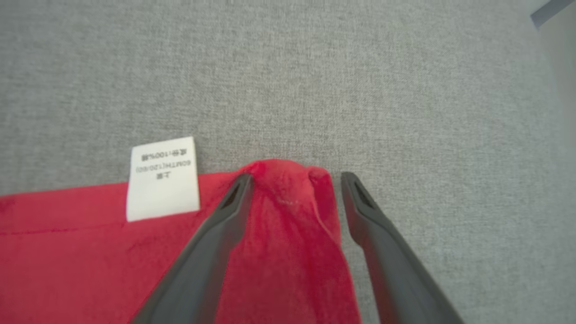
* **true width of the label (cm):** 2.7
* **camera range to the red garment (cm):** 8.2
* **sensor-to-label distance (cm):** 9.2
